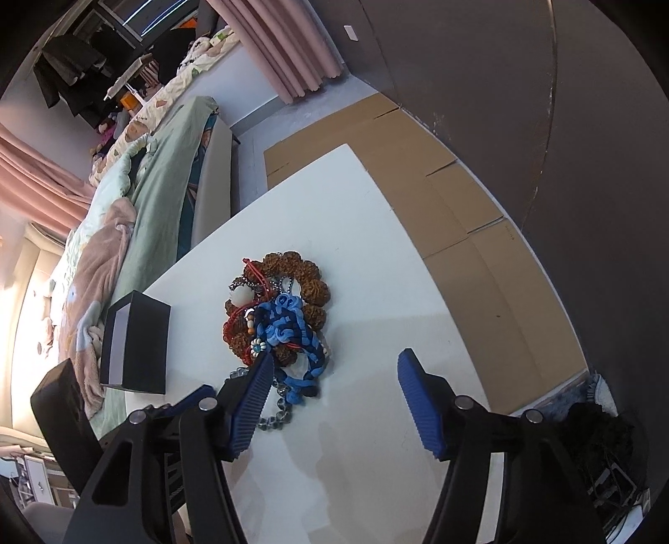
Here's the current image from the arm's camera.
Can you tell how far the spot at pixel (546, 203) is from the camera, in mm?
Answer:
Around 381 millimeters.
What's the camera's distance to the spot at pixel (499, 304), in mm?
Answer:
The depth is 517 millimeters.
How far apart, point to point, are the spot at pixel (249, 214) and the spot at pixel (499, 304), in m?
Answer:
It's about 0.557 meters.
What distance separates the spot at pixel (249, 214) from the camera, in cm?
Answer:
It's about 27.7 centimeters away.
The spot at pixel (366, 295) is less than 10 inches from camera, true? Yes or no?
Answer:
yes
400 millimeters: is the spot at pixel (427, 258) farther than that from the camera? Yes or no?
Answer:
yes
